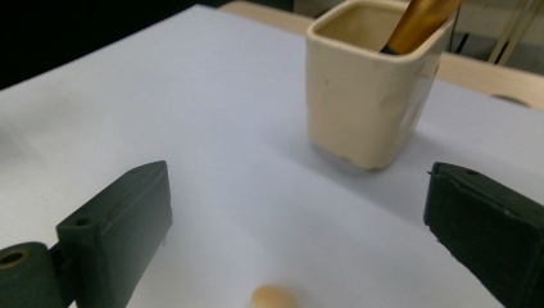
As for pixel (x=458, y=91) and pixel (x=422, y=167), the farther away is pixel (x=458, y=91).
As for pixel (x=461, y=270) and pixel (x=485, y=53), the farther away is pixel (x=485, y=53).
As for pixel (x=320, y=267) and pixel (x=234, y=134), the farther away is pixel (x=234, y=134).
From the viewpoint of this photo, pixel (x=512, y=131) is 254mm away.
